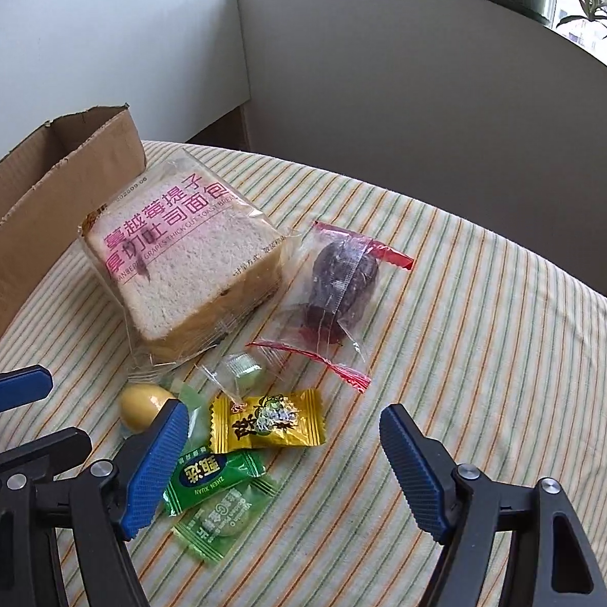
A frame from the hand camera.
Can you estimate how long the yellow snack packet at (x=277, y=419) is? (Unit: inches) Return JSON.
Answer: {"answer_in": 2}
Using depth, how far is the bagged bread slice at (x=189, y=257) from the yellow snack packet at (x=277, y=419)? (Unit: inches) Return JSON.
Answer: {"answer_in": 3}
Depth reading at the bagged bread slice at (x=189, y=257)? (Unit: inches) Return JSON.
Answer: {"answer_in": 5}
